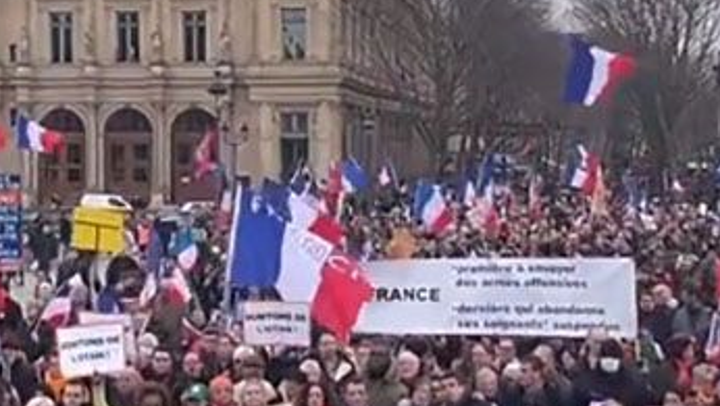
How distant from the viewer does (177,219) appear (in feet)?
114

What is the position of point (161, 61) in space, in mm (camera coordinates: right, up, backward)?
(-8616, 6145, -73020)

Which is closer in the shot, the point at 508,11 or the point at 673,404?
the point at 673,404

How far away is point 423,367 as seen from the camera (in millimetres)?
12761

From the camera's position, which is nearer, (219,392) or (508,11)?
(219,392)

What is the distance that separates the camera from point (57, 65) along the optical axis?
74.1 meters

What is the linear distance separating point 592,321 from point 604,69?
13.1 m

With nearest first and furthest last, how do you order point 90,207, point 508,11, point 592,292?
point 592,292
point 90,207
point 508,11

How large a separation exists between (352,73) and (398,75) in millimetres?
2049

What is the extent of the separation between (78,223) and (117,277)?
125cm

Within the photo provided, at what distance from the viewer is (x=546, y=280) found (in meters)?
13.6

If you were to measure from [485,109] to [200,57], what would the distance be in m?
17.4

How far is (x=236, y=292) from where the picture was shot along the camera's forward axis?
20804 millimetres

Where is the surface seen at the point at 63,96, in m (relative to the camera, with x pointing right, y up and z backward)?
(-13.00, 4.66, -74.02)

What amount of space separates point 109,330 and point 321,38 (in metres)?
60.7

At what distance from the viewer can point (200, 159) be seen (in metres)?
36.9

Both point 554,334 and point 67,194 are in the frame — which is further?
point 67,194

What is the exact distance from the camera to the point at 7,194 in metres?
20.5

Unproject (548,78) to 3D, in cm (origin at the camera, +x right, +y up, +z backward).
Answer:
(861, 571, -7624)

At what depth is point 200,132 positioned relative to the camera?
72920 mm

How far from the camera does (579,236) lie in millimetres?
27730

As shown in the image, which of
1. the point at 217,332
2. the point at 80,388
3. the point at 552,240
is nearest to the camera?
the point at 80,388

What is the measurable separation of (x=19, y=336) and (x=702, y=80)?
63.2 meters
